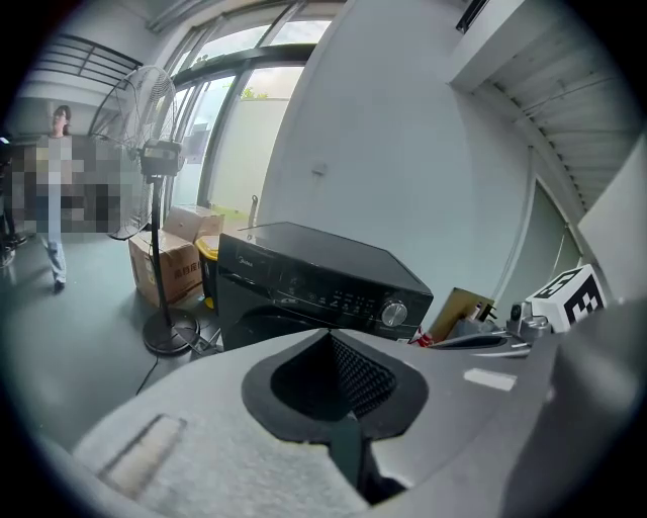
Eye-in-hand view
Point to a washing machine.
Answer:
303,279
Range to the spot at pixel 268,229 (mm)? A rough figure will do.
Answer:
548 mm
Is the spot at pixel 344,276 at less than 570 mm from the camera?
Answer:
yes
